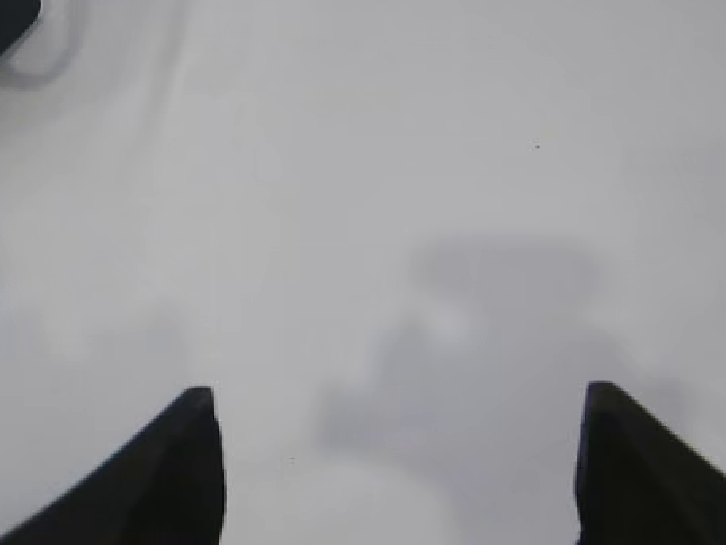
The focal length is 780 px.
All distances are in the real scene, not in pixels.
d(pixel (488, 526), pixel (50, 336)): 8.9 inches
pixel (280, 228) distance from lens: 16.6 inches
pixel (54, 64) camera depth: 19.7 inches
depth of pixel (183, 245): 16.4 inches
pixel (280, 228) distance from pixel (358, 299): 2.5 inches
